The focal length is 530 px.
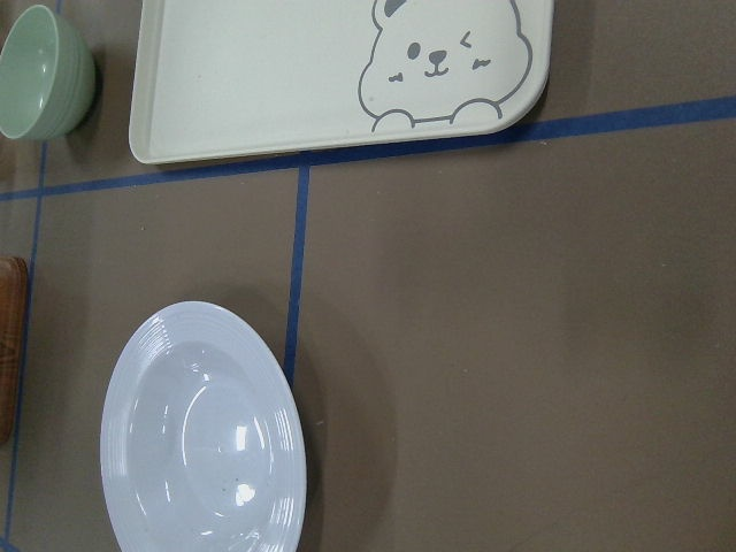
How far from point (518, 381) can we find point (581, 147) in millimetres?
127

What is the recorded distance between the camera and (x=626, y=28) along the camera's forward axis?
268 mm

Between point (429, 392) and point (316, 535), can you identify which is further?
point (316, 535)

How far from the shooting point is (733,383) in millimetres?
232

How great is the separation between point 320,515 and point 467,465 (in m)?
0.12

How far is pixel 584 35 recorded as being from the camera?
27.9 cm

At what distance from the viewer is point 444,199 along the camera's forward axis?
31.7cm

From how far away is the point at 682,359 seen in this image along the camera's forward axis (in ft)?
0.80

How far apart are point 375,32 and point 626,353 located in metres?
0.25

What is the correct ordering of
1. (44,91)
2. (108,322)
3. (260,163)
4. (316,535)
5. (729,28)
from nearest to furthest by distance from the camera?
(729,28)
(316,535)
(260,163)
(108,322)
(44,91)

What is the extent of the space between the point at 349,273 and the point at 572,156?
153 millimetres

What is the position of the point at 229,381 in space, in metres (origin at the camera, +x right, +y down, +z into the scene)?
(-0.102, 0.079, 0.391)

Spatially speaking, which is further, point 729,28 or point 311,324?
point 311,324

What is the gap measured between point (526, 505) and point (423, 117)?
22.7 cm

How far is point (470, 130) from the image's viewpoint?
298 millimetres

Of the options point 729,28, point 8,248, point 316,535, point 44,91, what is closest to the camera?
point 729,28

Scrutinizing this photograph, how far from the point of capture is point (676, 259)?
0.812ft

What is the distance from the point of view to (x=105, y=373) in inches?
19.81

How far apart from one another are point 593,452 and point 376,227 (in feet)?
0.58

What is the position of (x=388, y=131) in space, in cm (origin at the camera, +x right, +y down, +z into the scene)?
(1.3, -9.1, 33.7)

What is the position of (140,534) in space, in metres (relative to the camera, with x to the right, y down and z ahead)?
(-0.175, 0.200, 0.407)

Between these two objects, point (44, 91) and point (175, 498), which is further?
point (44, 91)

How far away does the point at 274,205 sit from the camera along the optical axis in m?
0.40
